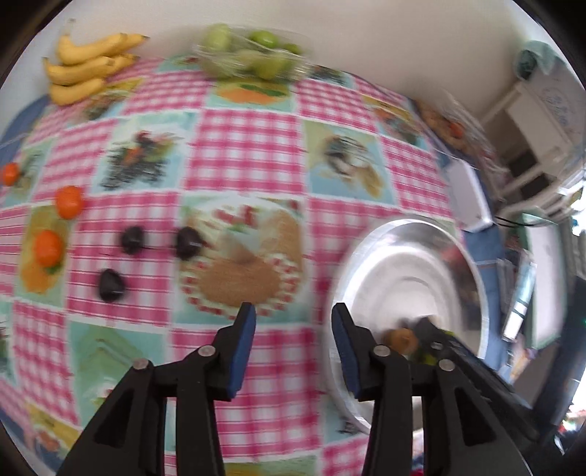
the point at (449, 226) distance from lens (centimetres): 27.2
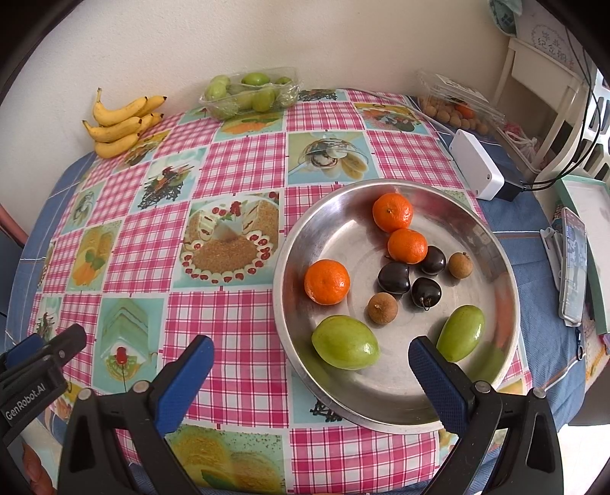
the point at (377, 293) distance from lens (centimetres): 18.9
